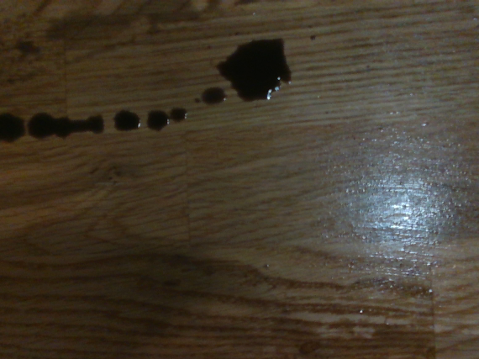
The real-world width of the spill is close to 1.0 inches.
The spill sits 8.5 inches from the camera.
